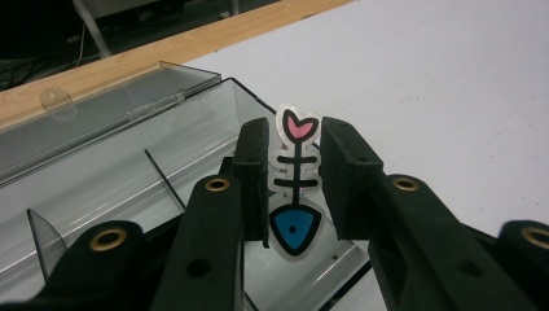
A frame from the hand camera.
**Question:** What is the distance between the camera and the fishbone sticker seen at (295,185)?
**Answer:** The camera is 9.9 cm from the fishbone sticker seen at (295,185).

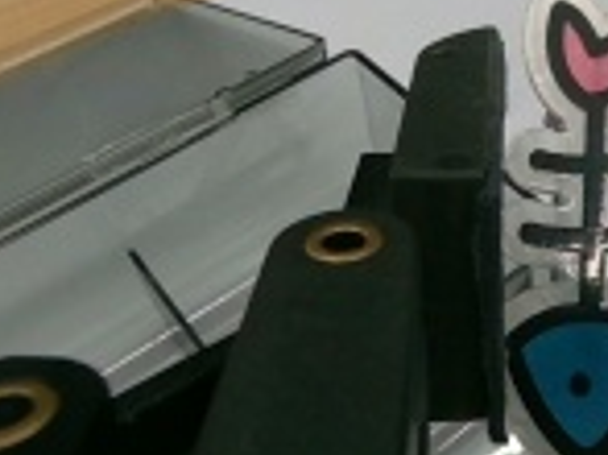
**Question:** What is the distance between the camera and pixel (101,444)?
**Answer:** The camera is 6.9 cm from pixel (101,444).

